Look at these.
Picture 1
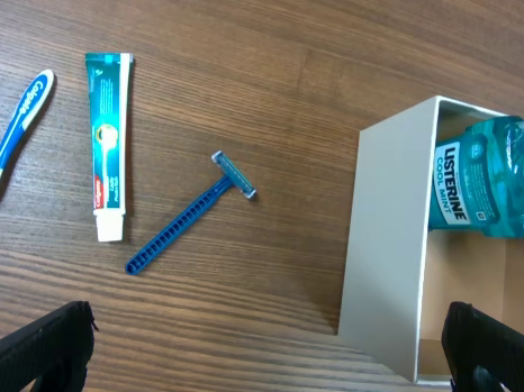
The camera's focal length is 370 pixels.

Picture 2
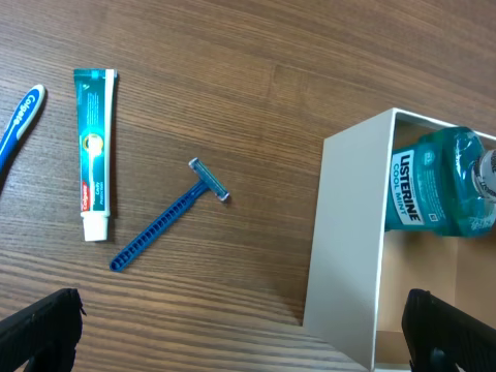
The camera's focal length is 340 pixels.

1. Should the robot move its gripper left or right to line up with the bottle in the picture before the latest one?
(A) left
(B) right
B
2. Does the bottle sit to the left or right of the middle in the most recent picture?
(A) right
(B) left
A
